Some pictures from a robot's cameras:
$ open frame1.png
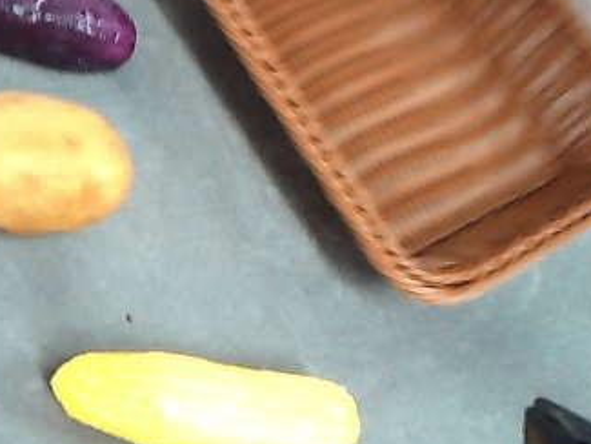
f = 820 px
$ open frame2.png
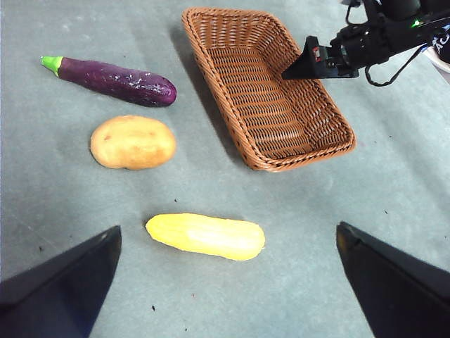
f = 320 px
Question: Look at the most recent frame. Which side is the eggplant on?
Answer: left

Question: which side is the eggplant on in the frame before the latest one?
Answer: left

